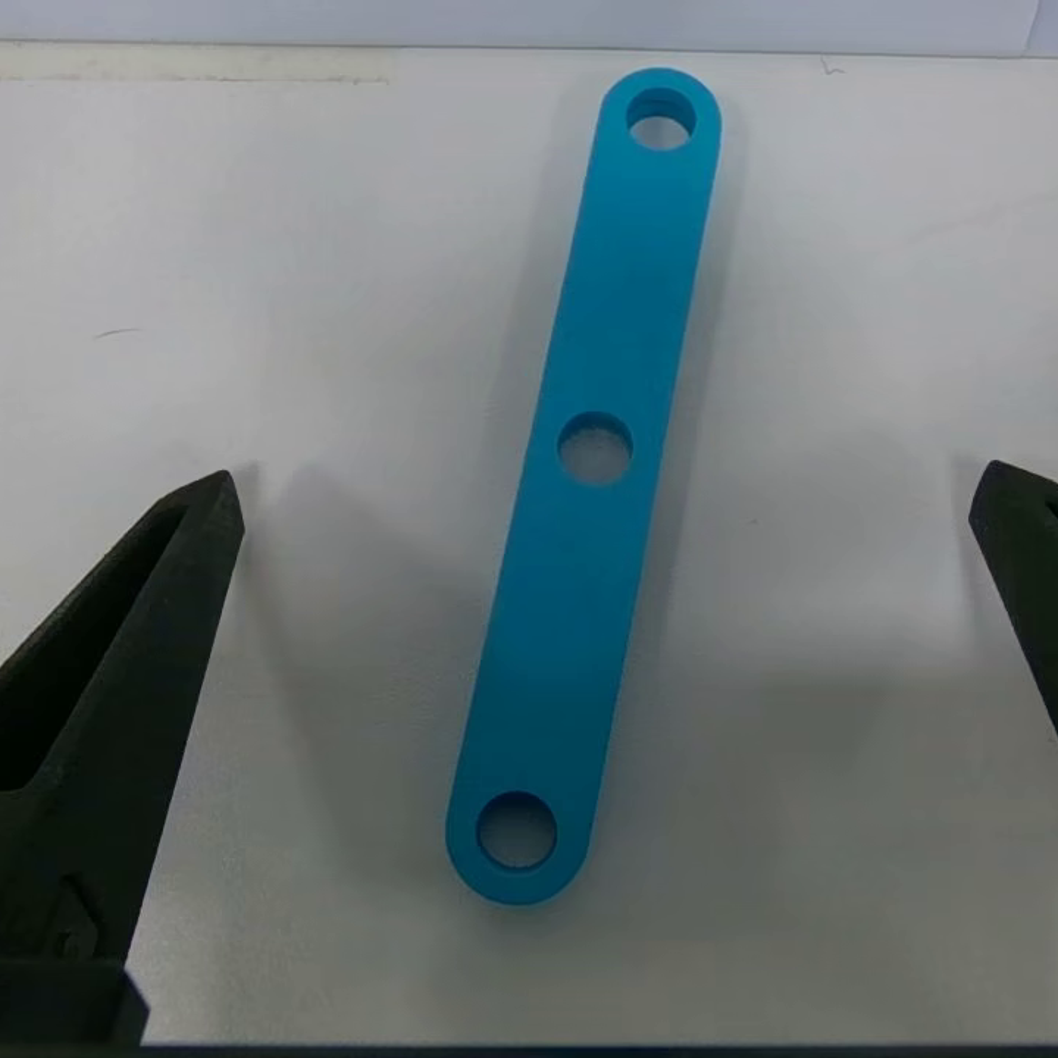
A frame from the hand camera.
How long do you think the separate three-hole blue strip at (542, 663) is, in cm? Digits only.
12.3

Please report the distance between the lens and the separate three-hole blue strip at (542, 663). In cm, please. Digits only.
12.5

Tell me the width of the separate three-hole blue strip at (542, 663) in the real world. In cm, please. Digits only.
1.8

